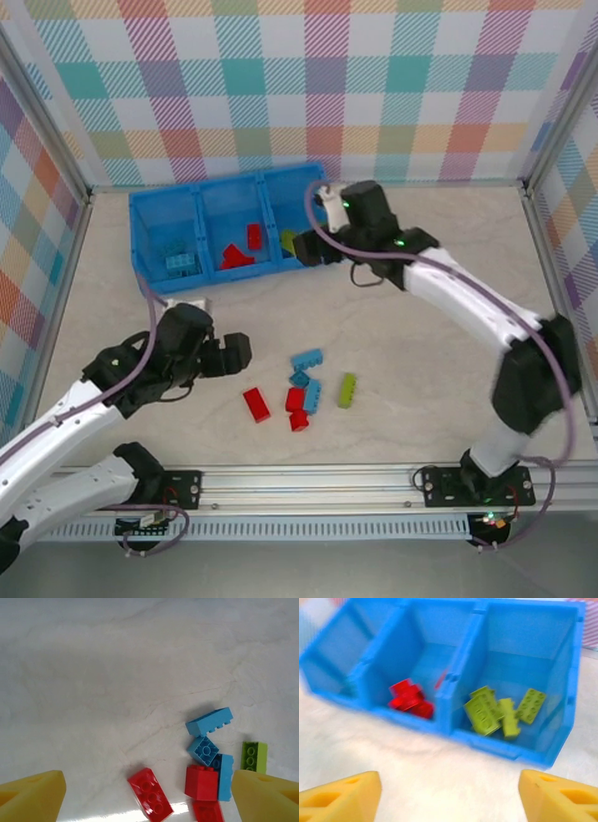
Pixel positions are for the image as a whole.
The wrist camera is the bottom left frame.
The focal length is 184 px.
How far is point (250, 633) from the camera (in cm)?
36.2
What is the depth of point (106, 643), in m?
0.263
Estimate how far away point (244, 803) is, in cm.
8.3
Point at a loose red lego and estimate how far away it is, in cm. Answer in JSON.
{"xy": [150, 798], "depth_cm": 22.8}
